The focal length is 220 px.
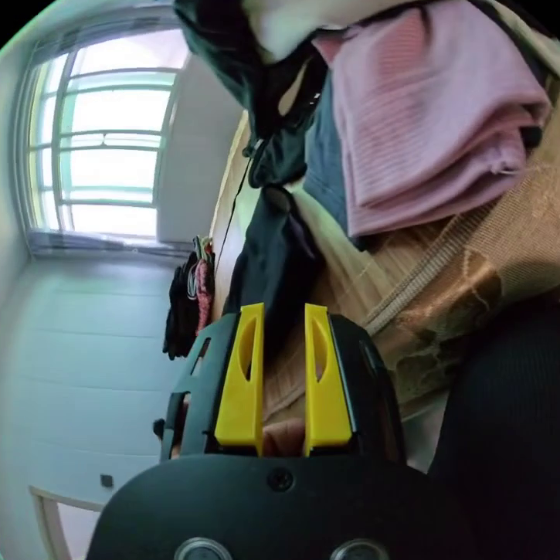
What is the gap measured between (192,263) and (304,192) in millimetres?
1025

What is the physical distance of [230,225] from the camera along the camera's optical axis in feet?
2.703

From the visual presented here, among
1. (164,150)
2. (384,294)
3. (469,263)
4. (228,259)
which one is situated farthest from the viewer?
(164,150)

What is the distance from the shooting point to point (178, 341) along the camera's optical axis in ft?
3.591

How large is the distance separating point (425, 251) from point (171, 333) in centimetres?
121.2

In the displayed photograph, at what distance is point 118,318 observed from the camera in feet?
5.843

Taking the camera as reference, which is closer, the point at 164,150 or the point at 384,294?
the point at 384,294

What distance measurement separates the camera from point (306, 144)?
0.853ft

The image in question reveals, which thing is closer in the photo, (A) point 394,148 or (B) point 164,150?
(A) point 394,148

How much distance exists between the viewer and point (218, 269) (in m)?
0.943

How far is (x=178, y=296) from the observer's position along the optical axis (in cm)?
96.7

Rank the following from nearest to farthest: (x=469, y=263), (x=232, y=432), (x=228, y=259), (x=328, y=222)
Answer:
(x=232, y=432), (x=469, y=263), (x=328, y=222), (x=228, y=259)

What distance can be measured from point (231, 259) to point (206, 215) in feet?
5.897

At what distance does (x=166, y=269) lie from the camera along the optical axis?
2.486 m

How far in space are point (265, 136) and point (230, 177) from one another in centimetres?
70.5

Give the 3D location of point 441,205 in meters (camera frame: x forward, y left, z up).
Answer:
(0.092, -0.084, 0.043)

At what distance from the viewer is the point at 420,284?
11.8 cm

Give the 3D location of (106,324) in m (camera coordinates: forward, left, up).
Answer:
(1.678, 1.707, -0.355)

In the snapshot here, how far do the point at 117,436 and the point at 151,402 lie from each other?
41.0cm

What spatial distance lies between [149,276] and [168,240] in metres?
0.475

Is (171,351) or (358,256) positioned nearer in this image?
(358,256)

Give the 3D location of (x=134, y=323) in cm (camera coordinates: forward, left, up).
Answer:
(181.8, 144.9, -37.3)

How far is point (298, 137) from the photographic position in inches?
11.83
